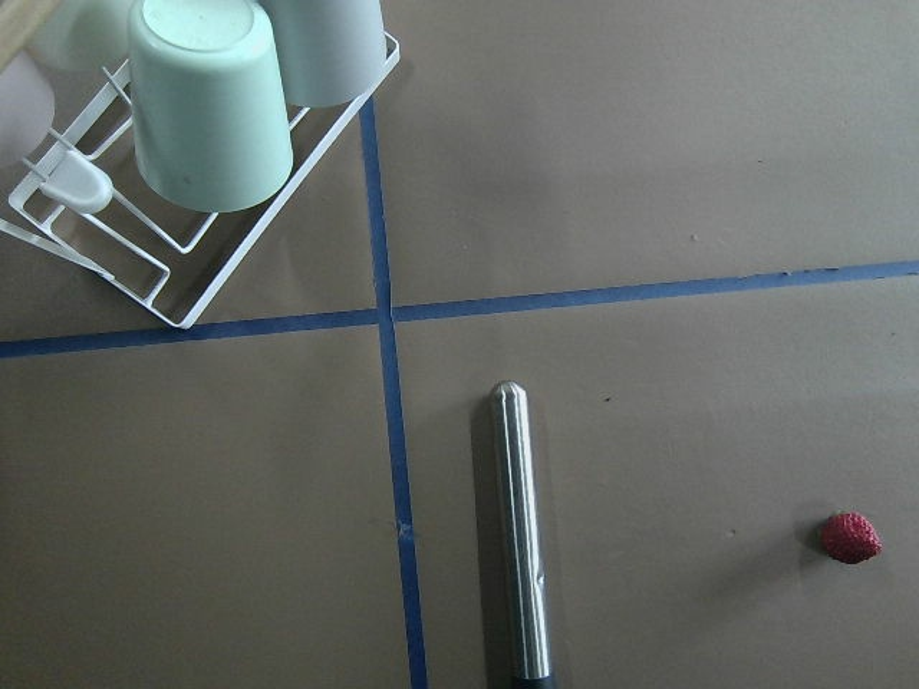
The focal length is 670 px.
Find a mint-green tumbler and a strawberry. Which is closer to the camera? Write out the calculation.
Mint-green tumbler: pixel (211, 132), depth ≈ 29.3 cm
Strawberry: pixel (850, 538), depth ≈ 40.0 cm
Depths: 29.3 < 40.0
Answer: mint-green tumbler
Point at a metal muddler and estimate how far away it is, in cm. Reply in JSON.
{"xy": [509, 398], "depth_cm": 40.4}
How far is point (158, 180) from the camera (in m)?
0.316
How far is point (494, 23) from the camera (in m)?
0.442
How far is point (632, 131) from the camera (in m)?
0.442
